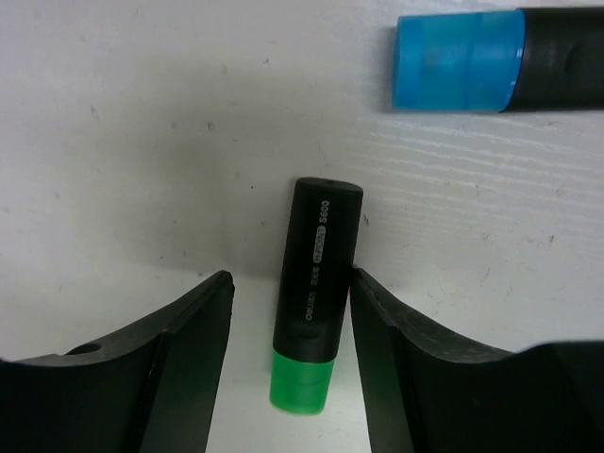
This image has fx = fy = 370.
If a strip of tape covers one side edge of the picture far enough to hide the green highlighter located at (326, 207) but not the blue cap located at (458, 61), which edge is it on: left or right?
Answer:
left
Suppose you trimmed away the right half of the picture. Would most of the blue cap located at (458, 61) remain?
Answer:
no
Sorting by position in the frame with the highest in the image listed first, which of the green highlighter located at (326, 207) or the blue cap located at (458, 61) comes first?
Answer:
the blue cap
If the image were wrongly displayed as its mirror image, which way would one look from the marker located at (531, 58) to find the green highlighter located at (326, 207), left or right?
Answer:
right
